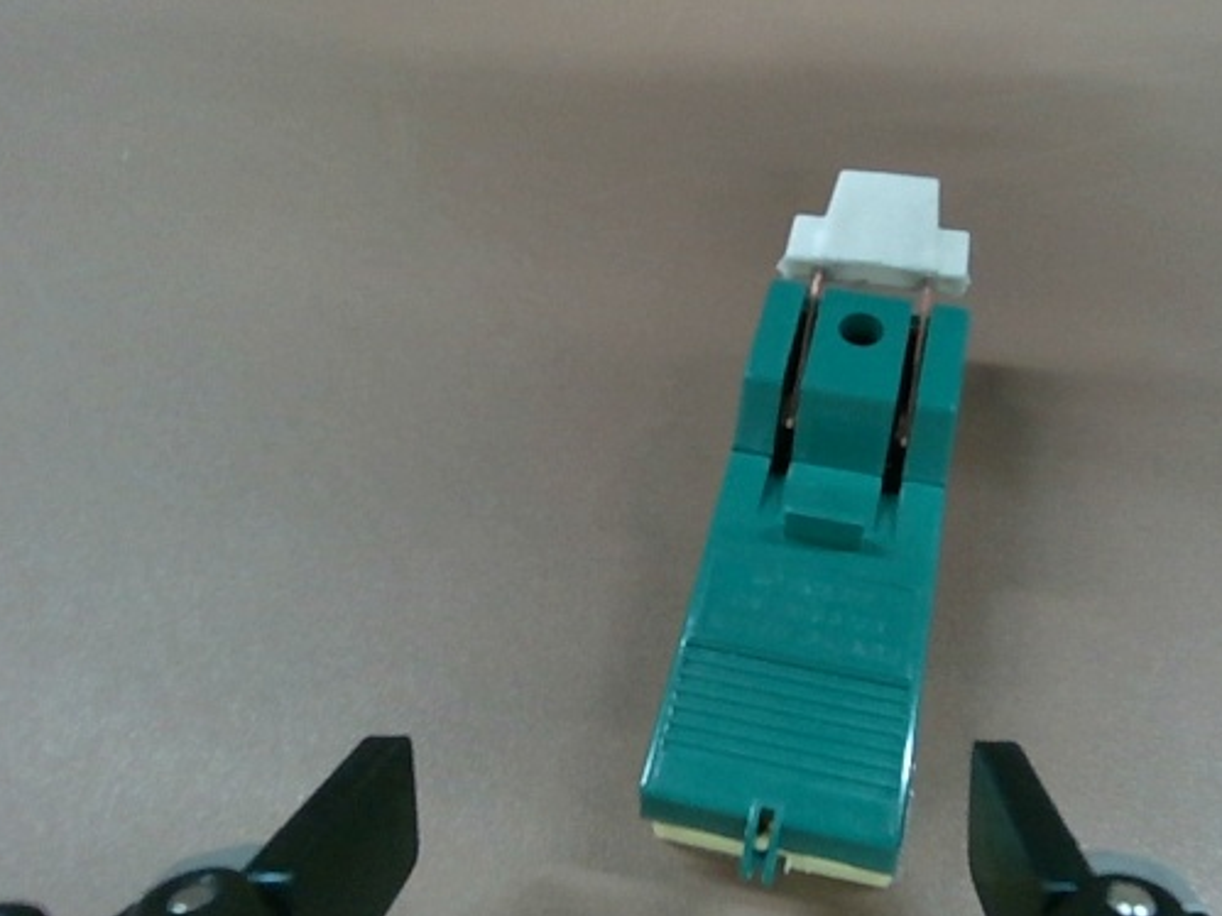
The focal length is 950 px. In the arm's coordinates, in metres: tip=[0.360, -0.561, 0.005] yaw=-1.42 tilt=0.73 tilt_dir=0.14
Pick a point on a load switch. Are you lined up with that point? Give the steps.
Load switch: pixel (819, 598)
Going straight down, the gripper lands at: (692, 795)
Error right in the picture ≈ 0.023 m
Error up in the picture ≈ 0.029 m
Picture right, in the arm's axes = (cos(yaw), sin(yaw)) = (cos(-1.42), sin(-1.42)) = (0.150, -0.989)
Picture up, in the arm's axes = (-sin(yaw), cos(yaw)) = (0.989, 0.150)
Move = error right × picture right + error up × picture up = 0.023 × (0.150, -0.989) + 0.029 × (0.989, 0.150) = (0.032, -0.018) m
Goal = tip + move = (0.360, -0.561) + (0.032, -0.018) = (0.392, -0.579) m
Length of the move = √(0.032² + (-0.018)²) = 0.037 m
Lined up (within 0.02 m)? 0.037 ≥ 0.02, so no
